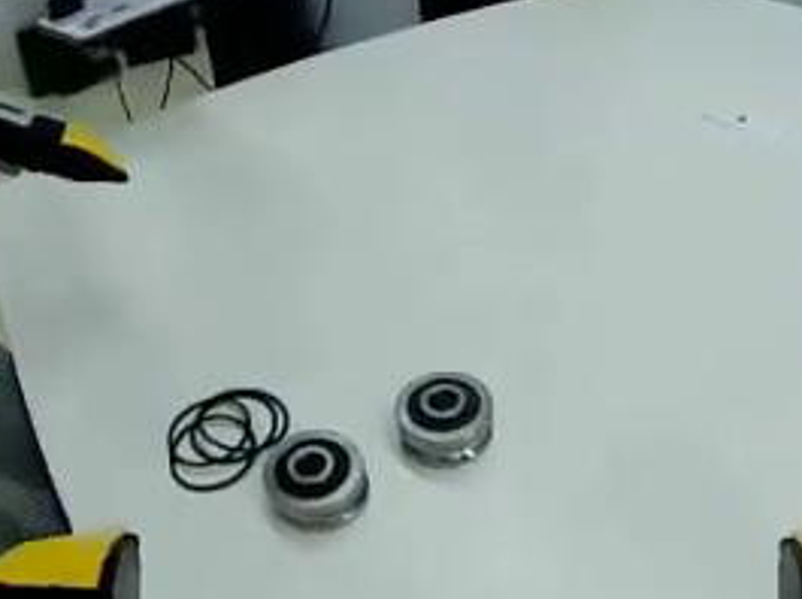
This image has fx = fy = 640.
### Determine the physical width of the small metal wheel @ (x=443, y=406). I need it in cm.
approximately 3.9 centimetres

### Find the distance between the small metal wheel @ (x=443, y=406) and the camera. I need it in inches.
approximately 10.4 inches

